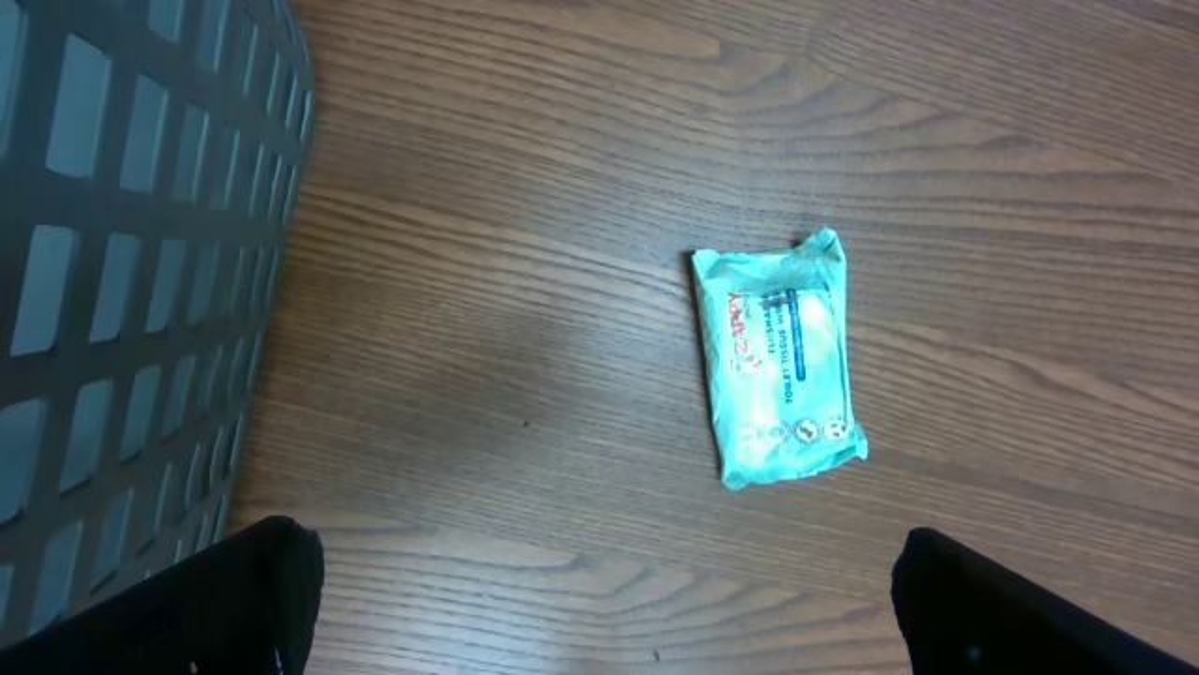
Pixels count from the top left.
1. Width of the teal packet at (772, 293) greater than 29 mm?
Yes
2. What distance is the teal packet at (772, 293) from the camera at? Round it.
The teal packet at (772, 293) sits about 0.31 m away.
